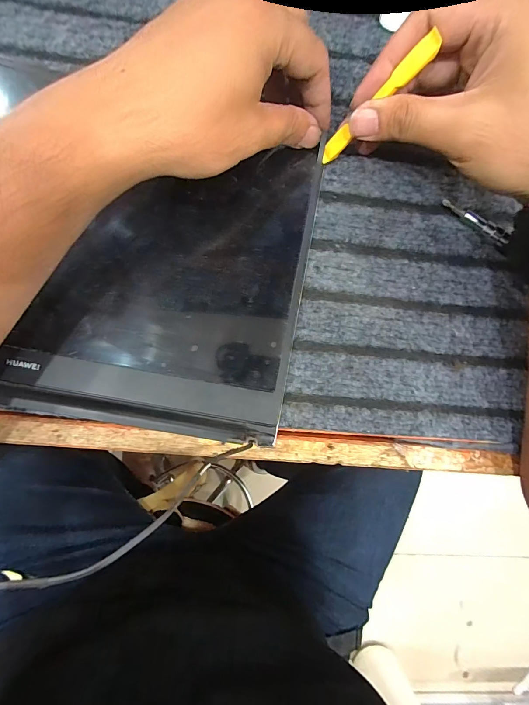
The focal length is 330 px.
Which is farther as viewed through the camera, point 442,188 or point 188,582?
point 188,582

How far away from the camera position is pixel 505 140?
0.521ft

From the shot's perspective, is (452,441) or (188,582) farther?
(188,582)

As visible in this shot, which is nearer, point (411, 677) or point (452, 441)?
point (452, 441)

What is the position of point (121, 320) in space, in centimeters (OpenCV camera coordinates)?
(-9.1, -2.0, 20.8)

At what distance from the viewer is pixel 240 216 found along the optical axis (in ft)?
0.718

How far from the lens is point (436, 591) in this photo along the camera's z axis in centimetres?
106.7

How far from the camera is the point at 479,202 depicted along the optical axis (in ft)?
0.786

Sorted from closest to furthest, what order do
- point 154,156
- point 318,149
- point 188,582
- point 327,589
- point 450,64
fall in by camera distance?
point 154,156
point 450,64
point 318,149
point 188,582
point 327,589

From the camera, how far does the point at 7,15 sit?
0.218 m

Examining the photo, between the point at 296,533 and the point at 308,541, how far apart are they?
19 millimetres

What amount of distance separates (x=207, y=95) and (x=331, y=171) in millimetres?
115

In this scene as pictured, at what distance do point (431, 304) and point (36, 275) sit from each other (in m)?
0.240

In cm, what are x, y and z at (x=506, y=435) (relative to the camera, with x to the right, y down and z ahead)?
(16.9, 5.8, 23.0)

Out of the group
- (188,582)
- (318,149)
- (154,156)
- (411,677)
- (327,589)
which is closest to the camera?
(154,156)

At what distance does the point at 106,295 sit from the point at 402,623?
1436 millimetres

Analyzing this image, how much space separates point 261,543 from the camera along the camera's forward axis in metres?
0.404

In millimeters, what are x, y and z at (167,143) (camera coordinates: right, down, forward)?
(-43, -93, 146)

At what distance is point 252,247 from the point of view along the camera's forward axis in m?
0.218

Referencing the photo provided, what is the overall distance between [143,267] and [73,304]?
0.049 metres

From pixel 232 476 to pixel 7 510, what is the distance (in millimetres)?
557

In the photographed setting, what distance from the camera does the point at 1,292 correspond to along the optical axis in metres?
0.145

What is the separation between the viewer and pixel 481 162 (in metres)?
0.170
